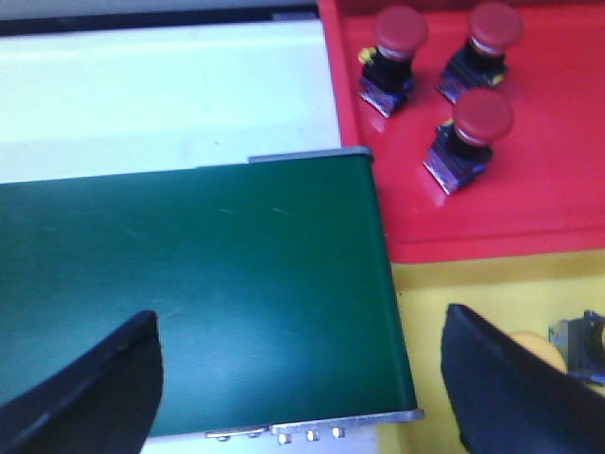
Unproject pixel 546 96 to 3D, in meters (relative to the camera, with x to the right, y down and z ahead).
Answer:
(0.208, -0.100, 0.396)

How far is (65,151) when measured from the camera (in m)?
0.37

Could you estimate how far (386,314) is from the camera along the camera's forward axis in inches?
10.21

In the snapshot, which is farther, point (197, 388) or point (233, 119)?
point (233, 119)

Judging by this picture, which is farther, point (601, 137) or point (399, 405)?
point (601, 137)

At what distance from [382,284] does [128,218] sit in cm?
15.3

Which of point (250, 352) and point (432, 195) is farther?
point (432, 195)

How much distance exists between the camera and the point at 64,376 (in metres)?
0.08

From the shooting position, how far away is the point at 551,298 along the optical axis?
0.33 metres

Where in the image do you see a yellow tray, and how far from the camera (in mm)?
(473,285), 332 mm

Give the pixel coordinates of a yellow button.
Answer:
(539, 351)

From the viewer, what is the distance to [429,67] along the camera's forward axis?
40.4cm

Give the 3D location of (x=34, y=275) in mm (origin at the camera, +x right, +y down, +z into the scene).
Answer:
(-148, 33, 262)

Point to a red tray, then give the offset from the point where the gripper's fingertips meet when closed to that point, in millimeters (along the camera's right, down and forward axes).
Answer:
[529,181], offset (176, -59, 248)

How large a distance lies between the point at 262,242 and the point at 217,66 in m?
0.20

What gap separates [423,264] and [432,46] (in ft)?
0.68

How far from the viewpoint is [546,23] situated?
42.7 cm

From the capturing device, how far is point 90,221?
0.27 m

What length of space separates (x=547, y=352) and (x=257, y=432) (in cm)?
15.5

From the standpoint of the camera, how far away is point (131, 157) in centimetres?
36.7
